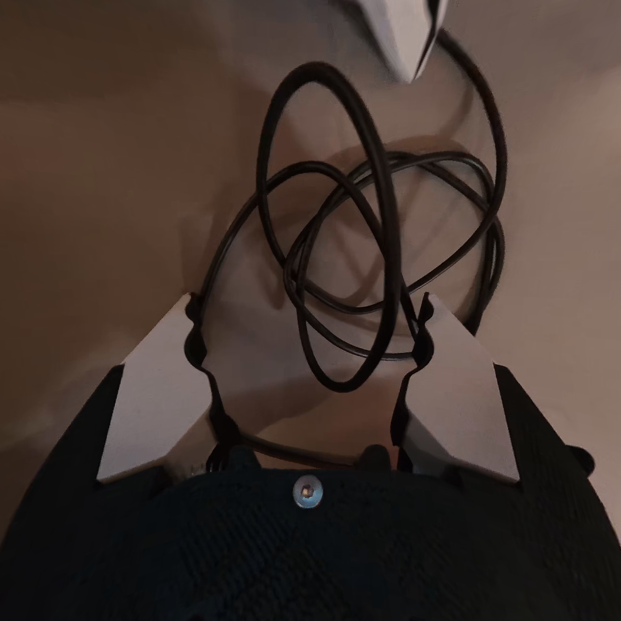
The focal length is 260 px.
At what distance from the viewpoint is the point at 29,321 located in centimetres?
13.3

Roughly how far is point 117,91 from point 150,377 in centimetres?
13.7

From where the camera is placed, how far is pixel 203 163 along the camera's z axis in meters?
0.14

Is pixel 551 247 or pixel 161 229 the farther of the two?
pixel 551 247

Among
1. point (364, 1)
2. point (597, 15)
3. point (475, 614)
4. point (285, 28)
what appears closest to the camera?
point (475, 614)

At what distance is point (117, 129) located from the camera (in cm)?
12.5

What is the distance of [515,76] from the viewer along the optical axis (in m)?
0.16

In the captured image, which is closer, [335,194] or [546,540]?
[546,540]

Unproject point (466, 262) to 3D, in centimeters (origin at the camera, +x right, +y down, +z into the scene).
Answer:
(10.7, -3.3, 17.9)

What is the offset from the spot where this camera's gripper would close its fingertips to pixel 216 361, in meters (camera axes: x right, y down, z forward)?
(-0.056, 0.044, 0.004)

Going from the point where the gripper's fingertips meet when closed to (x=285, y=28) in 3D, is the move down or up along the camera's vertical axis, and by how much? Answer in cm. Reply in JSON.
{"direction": "up", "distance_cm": 12.8}

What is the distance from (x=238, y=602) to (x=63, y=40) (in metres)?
0.20

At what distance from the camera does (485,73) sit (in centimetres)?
15.6

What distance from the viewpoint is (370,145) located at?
0.07 meters

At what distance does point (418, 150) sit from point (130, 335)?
199 mm

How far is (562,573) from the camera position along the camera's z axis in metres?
0.04

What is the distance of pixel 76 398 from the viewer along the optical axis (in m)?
0.14

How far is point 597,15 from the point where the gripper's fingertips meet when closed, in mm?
247

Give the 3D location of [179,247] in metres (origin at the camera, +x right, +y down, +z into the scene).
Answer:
(-0.071, -0.034, 0.141)

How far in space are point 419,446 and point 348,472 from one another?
0.03 metres

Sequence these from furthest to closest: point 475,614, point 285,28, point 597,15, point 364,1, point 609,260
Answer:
point 609,260 → point 597,15 → point 285,28 → point 364,1 → point 475,614

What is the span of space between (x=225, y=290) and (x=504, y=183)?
0.18 metres

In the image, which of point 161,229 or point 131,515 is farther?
point 161,229

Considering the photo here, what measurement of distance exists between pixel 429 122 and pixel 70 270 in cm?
21.4

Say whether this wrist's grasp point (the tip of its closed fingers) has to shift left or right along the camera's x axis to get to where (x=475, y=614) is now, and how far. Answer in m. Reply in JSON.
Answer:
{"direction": "right", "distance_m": 0.024}

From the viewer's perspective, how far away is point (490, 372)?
81mm

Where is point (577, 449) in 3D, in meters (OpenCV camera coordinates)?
(0.242, 0.126, 0.236)
